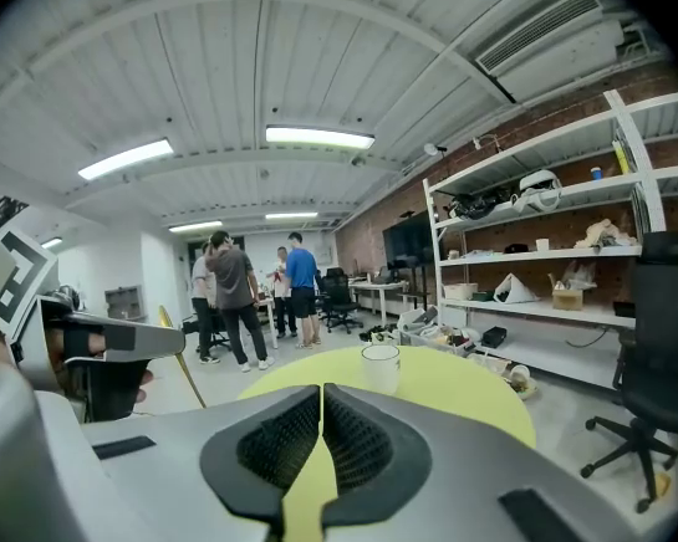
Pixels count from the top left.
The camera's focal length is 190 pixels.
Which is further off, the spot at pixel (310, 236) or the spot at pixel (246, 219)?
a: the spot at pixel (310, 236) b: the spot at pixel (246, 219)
a
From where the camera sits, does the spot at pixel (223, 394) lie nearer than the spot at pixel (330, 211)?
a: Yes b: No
a
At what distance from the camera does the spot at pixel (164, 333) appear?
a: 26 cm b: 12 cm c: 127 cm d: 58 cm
b
